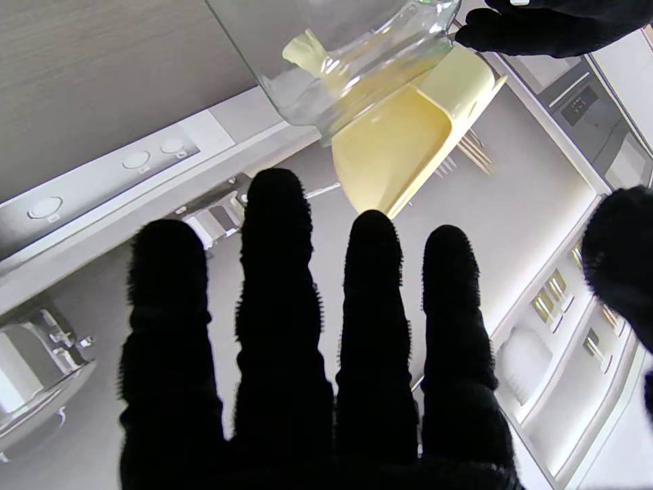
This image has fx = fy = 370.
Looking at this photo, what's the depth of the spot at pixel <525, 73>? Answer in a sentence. In this image, the depth of the spot at pixel <525, 73> is roughly 74.3 cm.
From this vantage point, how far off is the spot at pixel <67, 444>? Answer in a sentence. The distance from the camera to the spot at pixel <67, 444> is 35.7 cm.
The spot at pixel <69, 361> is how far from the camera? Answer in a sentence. The range from the camera to the spot at pixel <69, 361> is 36.3 cm.
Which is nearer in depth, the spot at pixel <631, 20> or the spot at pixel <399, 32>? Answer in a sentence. Of the spot at pixel <631, 20> and the spot at pixel <399, 32>, the lower depth value goes to the spot at pixel <399, 32>.
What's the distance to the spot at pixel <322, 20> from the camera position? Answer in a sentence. From where the picture was taken, the spot at pixel <322, 20> is about 16.3 cm away.
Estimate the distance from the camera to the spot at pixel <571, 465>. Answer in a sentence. The distance from the camera to the spot at pixel <571, 465> is 53.8 cm.
